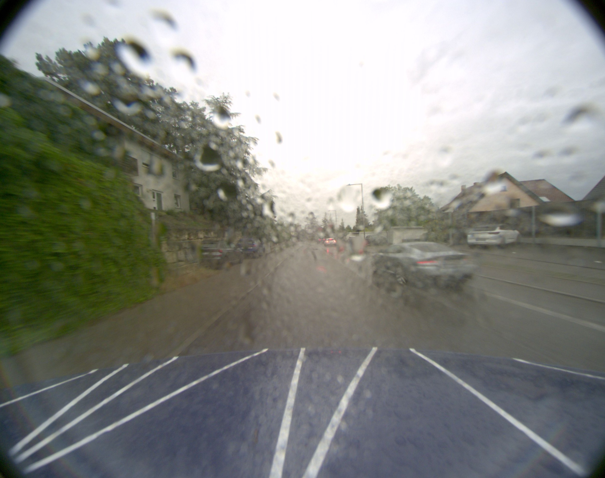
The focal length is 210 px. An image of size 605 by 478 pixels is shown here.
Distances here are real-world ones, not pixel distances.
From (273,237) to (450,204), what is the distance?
29.6 metres

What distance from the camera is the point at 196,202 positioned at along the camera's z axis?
25.9 m

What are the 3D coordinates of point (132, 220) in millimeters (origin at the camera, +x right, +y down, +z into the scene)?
(-5102, -616, 6352)

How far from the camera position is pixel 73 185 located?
4833 millimetres

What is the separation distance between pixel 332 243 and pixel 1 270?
3293cm

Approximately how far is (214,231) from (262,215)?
25.0 ft

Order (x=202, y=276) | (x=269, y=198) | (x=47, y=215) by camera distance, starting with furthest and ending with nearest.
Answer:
(x=269, y=198) > (x=202, y=276) > (x=47, y=215)

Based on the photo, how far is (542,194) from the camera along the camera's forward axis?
1138 inches

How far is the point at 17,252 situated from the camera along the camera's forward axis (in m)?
3.34

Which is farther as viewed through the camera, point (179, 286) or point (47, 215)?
point (179, 286)

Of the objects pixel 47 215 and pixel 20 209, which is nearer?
pixel 20 209

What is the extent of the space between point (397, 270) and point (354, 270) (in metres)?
3.89

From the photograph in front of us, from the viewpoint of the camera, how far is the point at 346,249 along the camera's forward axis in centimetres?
2668

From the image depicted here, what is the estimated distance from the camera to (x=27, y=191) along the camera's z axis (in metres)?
3.81

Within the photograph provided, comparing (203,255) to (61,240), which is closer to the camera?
(61,240)

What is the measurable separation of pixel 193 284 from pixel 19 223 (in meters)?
4.59

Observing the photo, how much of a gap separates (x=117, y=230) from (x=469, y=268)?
823 cm

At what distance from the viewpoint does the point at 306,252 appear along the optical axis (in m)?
23.8

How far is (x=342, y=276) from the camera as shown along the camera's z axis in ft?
29.5

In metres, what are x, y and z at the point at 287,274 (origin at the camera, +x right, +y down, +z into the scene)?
(-0.75, 1.56, 10.12)

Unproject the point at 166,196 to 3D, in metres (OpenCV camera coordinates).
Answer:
(-12.12, -3.92, 18.74)

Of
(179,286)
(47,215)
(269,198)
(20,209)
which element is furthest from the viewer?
(269,198)

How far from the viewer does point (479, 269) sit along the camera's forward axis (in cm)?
425
